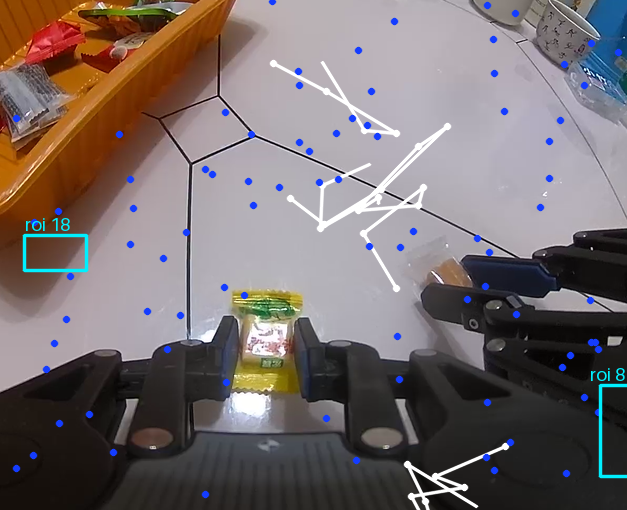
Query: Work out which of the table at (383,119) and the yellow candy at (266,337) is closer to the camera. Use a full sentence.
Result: Checking the table at (383,119) against the yellow candy at (266,337), the one with less depth is the yellow candy.
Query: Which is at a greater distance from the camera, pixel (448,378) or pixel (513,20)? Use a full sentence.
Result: Of pixel (448,378) and pixel (513,20), the more remote from the camera is pixel (513,20).
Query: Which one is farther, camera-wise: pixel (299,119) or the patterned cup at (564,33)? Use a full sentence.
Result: Of pixel (299,119) and the patterned cup at (564,33), the more distant from the viewpoint is the patterned cup at (564,33).
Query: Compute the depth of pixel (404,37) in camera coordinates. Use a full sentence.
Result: From the lens, pixel (404,37) is about 33.5 centimetres away.
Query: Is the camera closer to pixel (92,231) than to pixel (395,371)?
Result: no
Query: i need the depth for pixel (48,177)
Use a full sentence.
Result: Pixel (48,177) has a depth from the camera of 14.6 centimetres.
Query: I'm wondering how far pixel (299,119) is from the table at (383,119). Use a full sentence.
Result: Measured point to point, the table at (383,119) and pixel (299,119) are 6.2 centimetres apart.
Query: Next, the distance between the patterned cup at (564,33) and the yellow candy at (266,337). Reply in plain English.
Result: Straight-line distance, the patterned cup at (564,33) to the yellow candy at (266,337): 50.3 centimetres.
